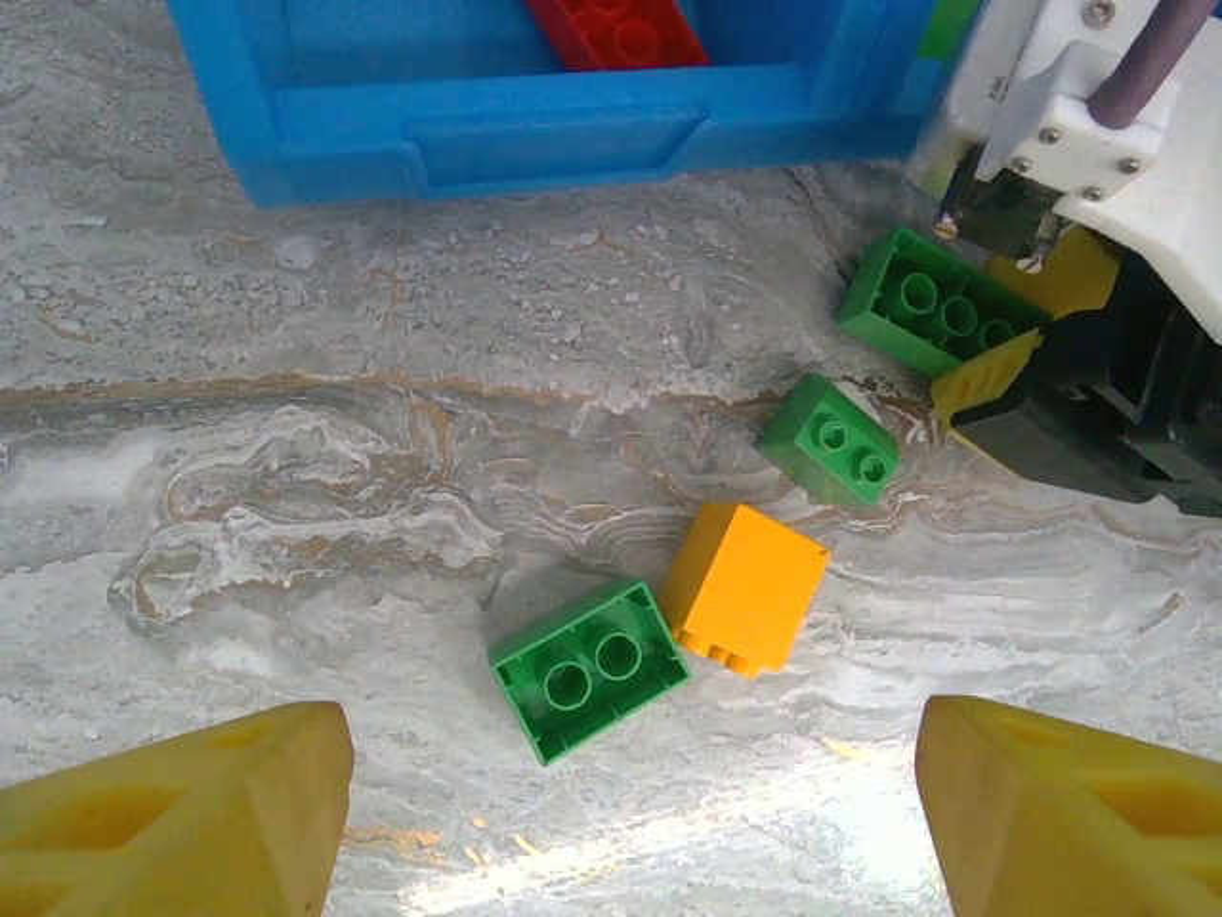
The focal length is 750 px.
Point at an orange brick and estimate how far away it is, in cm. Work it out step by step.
Pixel: (745, 585)
Edge pixels: (674, 557), (804, 618)
Size in pixels = √((804 − 674)² + (618 − 557)²) = 144 px
Actual size ≈ 4.2 cm
Depth = focal length × actual size ÷ size in pixels = 750 × 4.2 ÷ 144 = 21.9 cm
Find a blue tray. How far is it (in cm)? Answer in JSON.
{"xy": [516, 144], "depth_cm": 18.4}
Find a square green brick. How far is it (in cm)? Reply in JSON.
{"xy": [589, 667], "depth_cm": 21.9}
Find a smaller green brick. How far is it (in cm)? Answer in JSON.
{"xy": [829, 438], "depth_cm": 21.9}
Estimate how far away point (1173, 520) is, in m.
0.282
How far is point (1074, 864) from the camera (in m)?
0.062
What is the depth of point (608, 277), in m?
0.235
